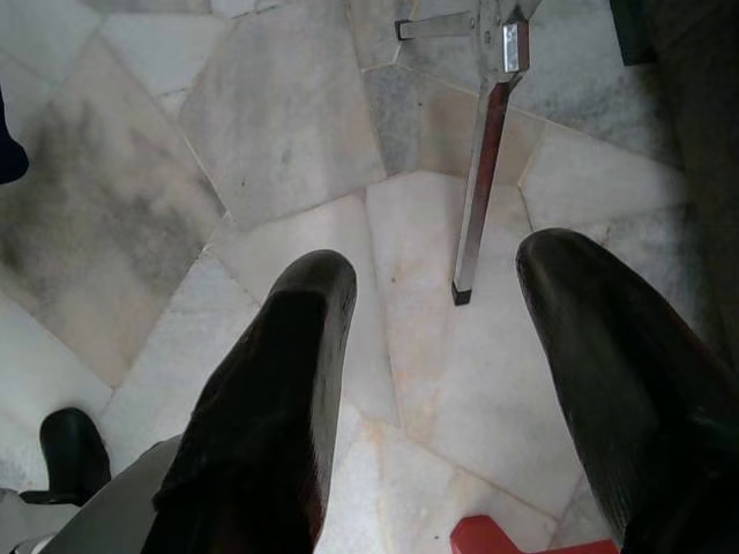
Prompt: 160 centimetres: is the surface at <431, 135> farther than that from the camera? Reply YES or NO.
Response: NO

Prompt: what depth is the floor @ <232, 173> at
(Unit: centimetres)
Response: 67.6 centimetres

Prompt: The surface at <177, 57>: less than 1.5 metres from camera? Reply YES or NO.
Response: YES

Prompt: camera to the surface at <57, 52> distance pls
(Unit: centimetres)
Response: 67.9 centimetres

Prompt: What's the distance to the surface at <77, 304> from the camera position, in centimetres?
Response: 64.8 centimetres

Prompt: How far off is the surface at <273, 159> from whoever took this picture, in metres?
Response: 0.681 metres

